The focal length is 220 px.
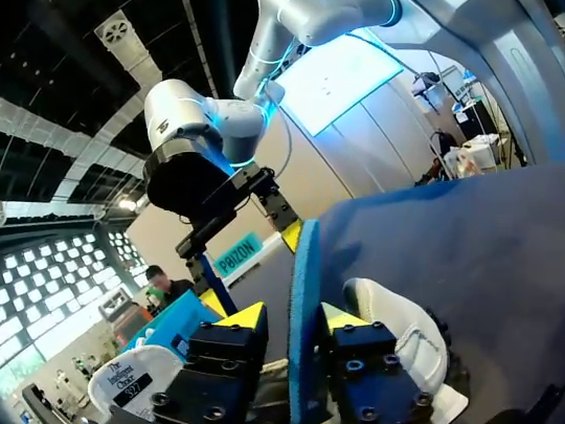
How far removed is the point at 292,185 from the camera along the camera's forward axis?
2214 mm

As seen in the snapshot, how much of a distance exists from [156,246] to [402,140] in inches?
123.92

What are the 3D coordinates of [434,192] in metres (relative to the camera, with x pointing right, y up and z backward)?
(0.311, 0.044, -0.375)

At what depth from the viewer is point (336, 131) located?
2.202 meters

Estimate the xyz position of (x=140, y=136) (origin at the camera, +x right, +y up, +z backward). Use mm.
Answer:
(-4046, 2163, -5100)

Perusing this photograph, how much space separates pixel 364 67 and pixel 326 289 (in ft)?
6.061

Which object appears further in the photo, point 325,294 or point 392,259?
point 325,294

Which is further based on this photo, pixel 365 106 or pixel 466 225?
pixel 365 106

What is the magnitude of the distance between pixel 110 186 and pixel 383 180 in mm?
7672

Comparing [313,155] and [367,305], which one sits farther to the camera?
[313,155]

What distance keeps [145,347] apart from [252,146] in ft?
1.143

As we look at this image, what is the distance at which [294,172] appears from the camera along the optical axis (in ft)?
7.232

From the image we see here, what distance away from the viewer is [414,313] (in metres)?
0.090

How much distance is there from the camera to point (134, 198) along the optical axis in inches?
242.20

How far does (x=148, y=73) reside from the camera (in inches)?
147.63

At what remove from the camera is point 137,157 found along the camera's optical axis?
530.9cm

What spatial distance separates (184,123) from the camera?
23.8 cm
